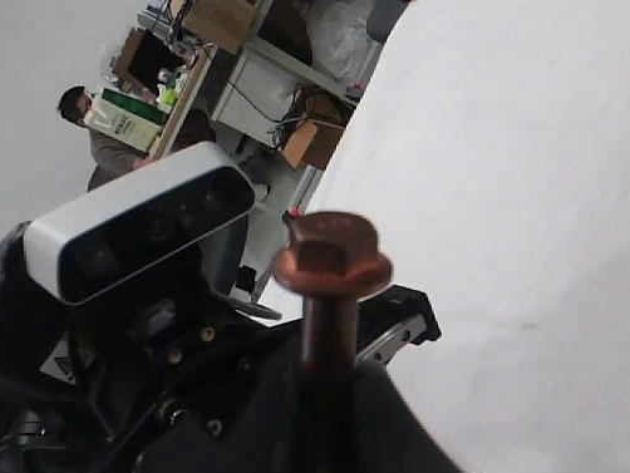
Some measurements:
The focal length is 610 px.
The distance between the lens and point (300,107) is 92.6in.
The camera sees point (330,346) at a depth of 4.1in.
From the lens, point (360,427) is about 3.7in away.
The distance from the camera to point (615,237) comes out to 11.5in.
Along the camera's viewing axis, point (446,314) is 15.2in out.
